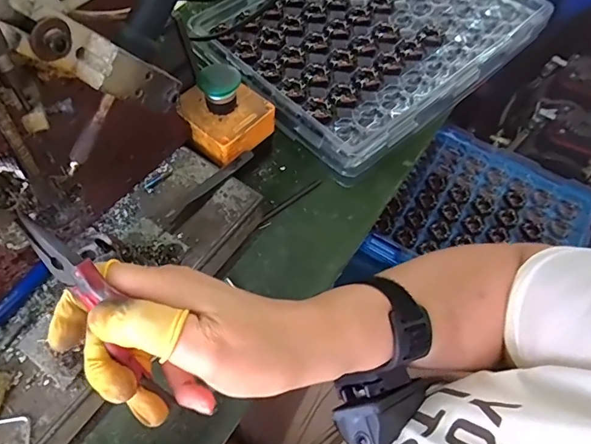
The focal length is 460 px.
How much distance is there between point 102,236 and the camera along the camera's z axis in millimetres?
287

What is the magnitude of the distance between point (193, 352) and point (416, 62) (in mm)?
452

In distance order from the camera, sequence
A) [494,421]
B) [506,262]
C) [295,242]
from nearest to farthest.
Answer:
1. [494,421]
2. [506,262]
3. [295,242]

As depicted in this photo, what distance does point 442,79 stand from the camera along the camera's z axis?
535 mm

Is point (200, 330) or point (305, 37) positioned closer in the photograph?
point (200, 330)

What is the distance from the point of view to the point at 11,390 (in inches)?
11.64

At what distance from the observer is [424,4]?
595mm

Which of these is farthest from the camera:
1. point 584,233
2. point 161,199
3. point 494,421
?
point 584,233

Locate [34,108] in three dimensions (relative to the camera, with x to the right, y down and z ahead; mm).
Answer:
(-111, -48, 182)

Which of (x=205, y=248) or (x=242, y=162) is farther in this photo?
(x=242, y=162)

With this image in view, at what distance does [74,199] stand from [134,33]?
0.088 m

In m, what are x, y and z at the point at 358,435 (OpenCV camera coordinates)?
(0.035, 0.122, 0.272)

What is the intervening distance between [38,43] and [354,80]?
0.386 m

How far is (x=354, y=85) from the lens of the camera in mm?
502

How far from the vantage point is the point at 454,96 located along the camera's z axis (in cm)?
51.4

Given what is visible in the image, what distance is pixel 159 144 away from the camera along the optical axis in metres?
0.393

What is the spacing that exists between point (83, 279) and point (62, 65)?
0.320 ft

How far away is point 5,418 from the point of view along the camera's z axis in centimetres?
28.6

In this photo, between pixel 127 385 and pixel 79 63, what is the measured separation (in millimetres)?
155

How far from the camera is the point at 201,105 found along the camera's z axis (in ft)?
1.377

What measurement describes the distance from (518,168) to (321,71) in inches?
17.22

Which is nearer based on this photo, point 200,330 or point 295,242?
point 200,330

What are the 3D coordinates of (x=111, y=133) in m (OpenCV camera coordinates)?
(-0.142, -0.068, 0.338)
